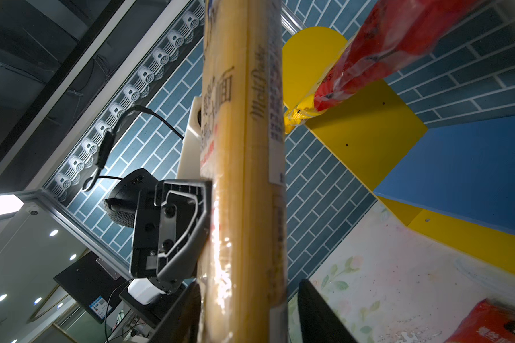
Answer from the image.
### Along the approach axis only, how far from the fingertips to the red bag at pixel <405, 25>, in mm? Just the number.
55

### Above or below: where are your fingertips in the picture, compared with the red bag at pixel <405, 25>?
below

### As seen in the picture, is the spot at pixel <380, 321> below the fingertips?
yes

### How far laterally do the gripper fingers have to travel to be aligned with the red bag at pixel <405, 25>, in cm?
8.0 to the right

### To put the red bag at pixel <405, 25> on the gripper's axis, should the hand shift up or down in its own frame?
up

